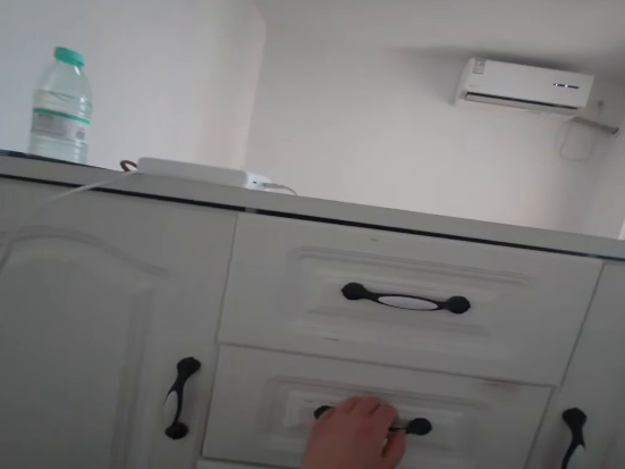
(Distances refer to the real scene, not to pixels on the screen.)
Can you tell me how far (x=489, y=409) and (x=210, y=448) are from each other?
352 mm

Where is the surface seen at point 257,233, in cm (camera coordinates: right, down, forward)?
(-5.6, 0.1, 40.5)

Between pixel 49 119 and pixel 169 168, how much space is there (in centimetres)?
25.0

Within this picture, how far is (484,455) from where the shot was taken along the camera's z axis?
368 millimetres

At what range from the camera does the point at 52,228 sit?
0.45 m

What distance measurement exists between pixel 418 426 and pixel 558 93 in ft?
9.26

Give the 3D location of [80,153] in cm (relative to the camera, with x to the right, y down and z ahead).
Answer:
(-33.6, -15.6, 61.1)

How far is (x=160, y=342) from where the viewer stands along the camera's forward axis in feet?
1.45

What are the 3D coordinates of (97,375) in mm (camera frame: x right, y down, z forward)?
(-256, 232, 459)

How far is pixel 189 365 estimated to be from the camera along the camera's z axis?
1.412 feet

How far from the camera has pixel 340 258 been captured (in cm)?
38.3

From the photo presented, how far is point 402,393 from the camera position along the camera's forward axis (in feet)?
1.24

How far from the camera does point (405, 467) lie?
0.39 metres

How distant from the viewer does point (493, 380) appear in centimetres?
36.1

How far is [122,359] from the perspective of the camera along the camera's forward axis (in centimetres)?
45.2
